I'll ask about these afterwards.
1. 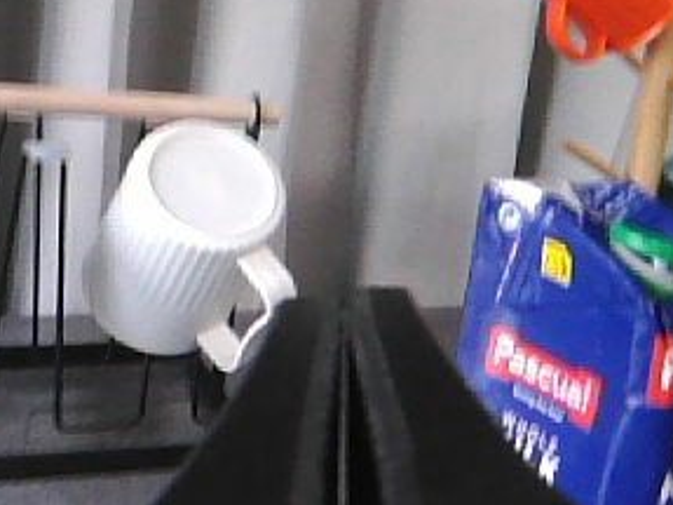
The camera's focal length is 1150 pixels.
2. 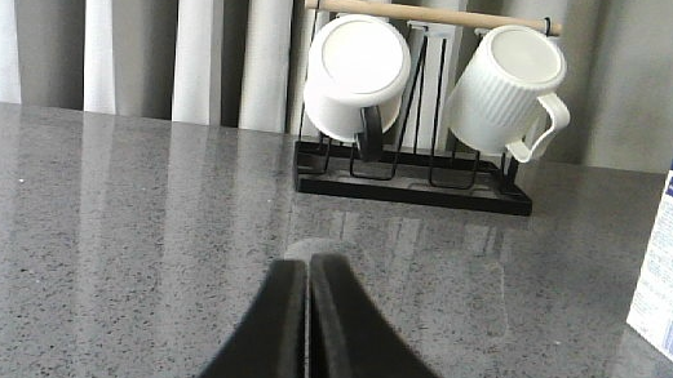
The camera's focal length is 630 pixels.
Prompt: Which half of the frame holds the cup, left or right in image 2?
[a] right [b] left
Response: a

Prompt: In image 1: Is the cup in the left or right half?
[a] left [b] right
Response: a

